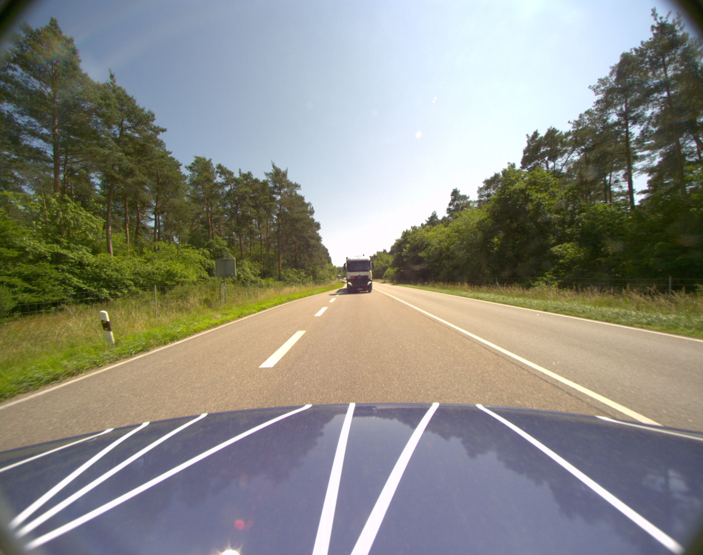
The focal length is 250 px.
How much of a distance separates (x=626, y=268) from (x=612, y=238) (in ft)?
13.9

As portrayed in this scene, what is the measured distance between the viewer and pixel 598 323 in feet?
23.5

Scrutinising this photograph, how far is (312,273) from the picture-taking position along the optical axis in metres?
55.0

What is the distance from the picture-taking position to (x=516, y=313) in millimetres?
9672

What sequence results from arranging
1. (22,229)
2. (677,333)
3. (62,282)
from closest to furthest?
(677,333) → (22,229) → (62,282)

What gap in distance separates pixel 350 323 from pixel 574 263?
1952 centimetres

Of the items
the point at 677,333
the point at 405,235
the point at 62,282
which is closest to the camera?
the point at 677,333

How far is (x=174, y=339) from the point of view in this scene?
274 inches

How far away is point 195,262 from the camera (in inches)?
993

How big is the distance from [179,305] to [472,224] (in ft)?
93.1

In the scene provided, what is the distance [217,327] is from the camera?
890 cm

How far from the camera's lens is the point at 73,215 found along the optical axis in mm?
16550

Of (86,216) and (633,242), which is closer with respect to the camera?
(633,242)

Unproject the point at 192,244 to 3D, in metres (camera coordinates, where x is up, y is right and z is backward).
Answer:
(4.53, -20.40, -31.33)

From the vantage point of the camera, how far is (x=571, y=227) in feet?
78.6

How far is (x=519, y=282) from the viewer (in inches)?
941

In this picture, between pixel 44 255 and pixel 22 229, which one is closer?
pixel 22 229

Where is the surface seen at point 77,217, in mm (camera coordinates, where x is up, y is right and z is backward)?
(4211, -18587, -16650)

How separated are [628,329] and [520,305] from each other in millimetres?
4573

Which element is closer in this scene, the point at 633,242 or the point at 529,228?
the point at 633,242

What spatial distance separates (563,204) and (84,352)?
31.9 metres

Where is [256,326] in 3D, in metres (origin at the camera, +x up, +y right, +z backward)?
(-1.73, -3.63, -9.33)

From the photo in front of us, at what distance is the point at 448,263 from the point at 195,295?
27.1m
